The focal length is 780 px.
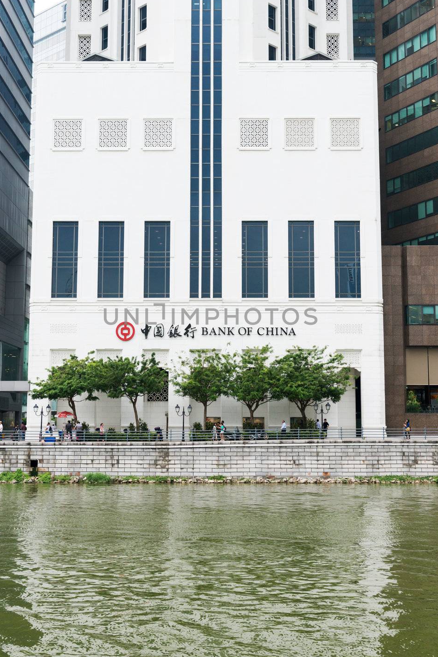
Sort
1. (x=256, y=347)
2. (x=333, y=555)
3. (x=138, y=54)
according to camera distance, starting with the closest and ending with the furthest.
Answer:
(x=333, y=555)
(x=256, y=347)
(x=138, y=54)

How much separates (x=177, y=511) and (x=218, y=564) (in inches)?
430

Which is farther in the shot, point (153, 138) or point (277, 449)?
point (153, 138)

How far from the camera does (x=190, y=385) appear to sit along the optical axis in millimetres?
52996

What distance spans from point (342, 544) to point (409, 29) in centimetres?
5988

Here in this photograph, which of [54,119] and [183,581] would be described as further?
[54,119]

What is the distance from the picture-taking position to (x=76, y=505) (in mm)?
33068

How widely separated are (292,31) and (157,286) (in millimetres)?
28216

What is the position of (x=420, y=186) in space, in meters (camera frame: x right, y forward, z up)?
(17.80, 68.96, 12.52)

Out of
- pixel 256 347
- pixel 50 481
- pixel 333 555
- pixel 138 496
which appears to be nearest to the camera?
pixel 333 555

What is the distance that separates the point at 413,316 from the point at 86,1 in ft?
143

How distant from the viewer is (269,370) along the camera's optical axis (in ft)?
172

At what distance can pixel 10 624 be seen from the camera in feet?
48.3

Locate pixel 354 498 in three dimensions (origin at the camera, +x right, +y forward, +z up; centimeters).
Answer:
(626, 3627, -784)

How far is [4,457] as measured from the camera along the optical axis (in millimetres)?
46080

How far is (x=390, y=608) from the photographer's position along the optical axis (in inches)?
627

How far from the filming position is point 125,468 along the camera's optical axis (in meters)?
45.7

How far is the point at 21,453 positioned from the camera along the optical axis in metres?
46.2

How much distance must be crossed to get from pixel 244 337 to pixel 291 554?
36350 millimetres

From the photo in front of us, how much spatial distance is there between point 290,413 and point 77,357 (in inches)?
640

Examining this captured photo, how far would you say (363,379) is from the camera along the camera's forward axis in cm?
5841

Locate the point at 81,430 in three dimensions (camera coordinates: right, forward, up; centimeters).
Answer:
(-931, 5302, -688)

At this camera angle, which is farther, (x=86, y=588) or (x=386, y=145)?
(x=386, y=145)
